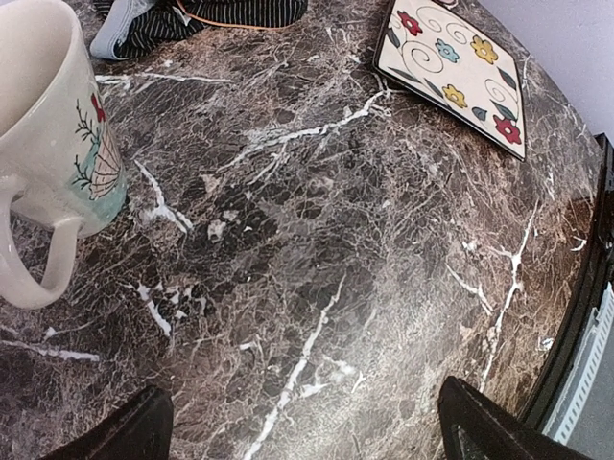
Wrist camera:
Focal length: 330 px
Question: With respect to the gripper, is the striped cloth at pixel column 137, row 24 located on the left or on the right? Answer in JSON.
Answer: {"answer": "left"}

Question: From the jaws, how far left or right is the flowered plate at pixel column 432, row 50, in cm? Answer in JSON. Positive means right.
Answer: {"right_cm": 15.4}

Question: Quick one: lateral offset from the jaws to the mug, in cm? Answer in JSON. Use signs: + is right.
Answer: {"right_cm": -10.9}

